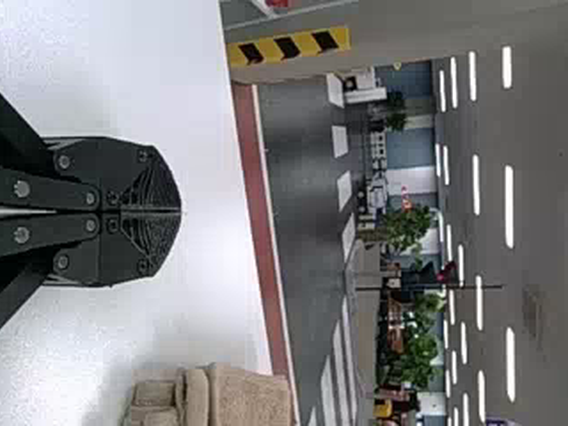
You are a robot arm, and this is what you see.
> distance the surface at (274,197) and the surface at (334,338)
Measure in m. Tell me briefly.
Just about 2.83 m.
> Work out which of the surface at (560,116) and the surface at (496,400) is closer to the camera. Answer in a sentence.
It looks like the surface at (560,116) is nearer.
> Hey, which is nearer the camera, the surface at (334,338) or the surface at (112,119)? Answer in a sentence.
Pretty sure it's the surface at (112,119).
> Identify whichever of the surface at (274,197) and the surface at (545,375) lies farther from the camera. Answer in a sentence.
My answer is the surface at (545,375).
